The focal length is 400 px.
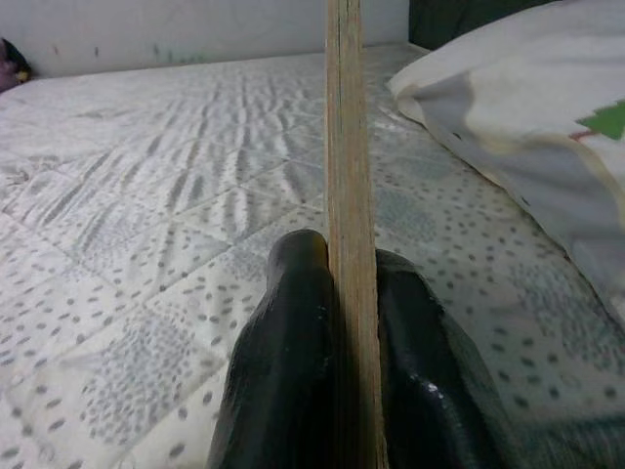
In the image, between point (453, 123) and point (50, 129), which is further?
point (50, 129)

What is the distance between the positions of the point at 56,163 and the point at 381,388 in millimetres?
705

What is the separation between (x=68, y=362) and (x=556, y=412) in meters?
0.313

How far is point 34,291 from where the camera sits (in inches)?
13.71

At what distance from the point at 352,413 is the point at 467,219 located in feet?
1.225

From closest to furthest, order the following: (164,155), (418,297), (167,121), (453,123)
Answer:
(418,297) < (453,123) < (164,155) < (167,121)

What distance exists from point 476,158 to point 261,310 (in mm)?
448

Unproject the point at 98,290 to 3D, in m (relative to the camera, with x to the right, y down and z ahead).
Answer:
(-0.184, 0.049, 0.342)

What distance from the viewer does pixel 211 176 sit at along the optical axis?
1.756 feet

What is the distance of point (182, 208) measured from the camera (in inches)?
18.21

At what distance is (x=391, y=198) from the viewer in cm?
44.9

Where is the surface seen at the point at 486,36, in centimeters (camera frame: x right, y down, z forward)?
(22.7, -25.6, 51.4)

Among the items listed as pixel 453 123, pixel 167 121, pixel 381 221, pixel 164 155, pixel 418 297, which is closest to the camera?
pixel 418 297

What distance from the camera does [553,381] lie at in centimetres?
24.2

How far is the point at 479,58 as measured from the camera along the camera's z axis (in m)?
0.480

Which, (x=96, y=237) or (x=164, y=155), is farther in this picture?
(x=164, y=155)

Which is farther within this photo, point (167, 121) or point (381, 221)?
point (167, 121)

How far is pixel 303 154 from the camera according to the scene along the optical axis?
581 mm

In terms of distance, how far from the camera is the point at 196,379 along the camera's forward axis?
10.14 inches

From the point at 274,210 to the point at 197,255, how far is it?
0.105 meters

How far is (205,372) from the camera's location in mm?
262

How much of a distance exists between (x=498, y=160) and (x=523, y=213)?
6.0cm

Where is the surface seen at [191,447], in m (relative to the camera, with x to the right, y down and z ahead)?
(-0.066, 0.118, 0.219)
